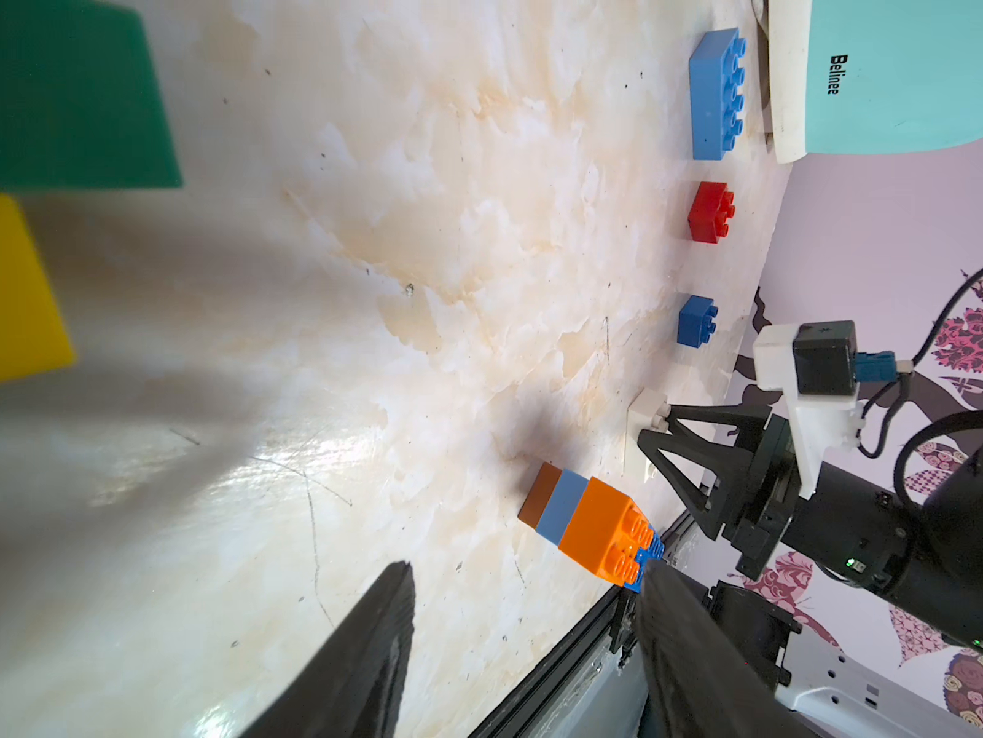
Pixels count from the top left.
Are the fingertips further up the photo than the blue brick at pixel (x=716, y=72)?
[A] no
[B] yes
A
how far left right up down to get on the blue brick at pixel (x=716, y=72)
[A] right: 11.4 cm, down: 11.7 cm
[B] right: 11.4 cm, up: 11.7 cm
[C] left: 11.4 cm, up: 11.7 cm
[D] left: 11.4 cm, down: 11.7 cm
B
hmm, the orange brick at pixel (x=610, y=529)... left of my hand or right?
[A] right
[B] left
A
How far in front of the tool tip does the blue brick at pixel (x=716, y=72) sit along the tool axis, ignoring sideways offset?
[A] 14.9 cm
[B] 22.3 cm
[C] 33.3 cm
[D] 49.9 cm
B
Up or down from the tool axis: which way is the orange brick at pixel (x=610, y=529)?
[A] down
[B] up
A
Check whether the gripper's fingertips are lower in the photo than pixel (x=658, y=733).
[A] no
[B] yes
A
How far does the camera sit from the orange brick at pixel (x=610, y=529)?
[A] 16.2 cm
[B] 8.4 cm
A
